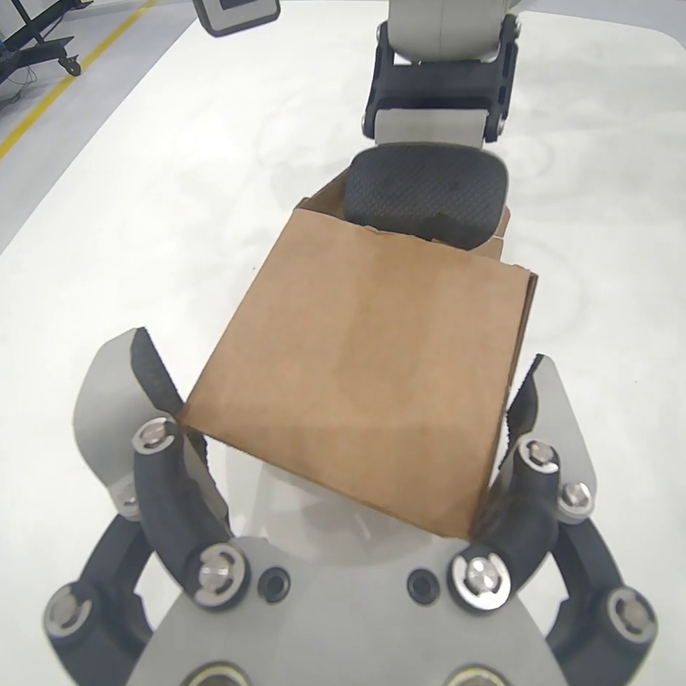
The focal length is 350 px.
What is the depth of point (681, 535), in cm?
14.0
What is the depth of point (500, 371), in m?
0.10
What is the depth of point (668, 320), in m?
0.19
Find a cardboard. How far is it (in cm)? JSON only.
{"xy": [361, 366], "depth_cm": 9.9}
